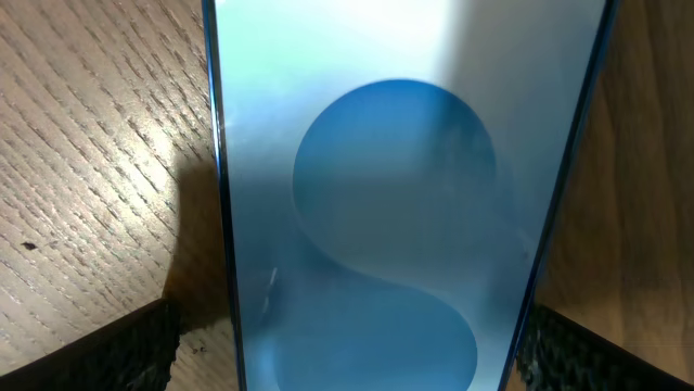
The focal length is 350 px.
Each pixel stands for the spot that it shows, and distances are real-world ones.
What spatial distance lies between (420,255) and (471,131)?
32 mm

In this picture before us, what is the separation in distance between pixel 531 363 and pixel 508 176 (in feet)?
0.159

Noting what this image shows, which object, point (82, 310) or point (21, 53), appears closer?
point (21, 53)

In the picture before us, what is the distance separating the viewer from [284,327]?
96 mm

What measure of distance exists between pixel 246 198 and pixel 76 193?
4.1 centimetres

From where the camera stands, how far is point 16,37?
0.235ft

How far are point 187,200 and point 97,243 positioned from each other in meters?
0.027

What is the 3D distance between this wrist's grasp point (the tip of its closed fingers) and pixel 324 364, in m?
0.017

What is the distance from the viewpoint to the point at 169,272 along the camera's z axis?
93mm

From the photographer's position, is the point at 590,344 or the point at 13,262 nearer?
the point at 590,344

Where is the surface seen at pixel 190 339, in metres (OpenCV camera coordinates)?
(-0.046, 0.041, 0.101)

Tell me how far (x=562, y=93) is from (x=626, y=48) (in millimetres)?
18

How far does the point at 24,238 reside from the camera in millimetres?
87

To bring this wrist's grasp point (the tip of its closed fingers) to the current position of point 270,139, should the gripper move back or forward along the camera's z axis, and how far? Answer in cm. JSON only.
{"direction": "back", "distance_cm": 1.7}

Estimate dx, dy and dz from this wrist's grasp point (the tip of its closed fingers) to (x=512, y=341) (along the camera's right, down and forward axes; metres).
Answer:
(0.048, 0.008, 0.006)

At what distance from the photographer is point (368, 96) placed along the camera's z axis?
0.245 ft

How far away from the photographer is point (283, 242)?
0.087 meters

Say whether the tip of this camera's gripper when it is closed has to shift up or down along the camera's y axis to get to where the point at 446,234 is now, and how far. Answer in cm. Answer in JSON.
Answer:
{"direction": "up", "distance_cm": 2.4}

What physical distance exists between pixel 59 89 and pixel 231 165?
40mm

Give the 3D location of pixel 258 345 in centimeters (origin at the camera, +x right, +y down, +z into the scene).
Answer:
(-2.6, 4.2, 9.9)

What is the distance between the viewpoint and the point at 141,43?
7.3 centimetres

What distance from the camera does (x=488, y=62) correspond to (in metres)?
0.073

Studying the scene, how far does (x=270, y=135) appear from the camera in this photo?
7.8 cm

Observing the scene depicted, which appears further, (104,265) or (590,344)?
(104,265)

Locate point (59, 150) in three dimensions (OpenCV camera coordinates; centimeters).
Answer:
(-6.7, -1.0, 8.0)
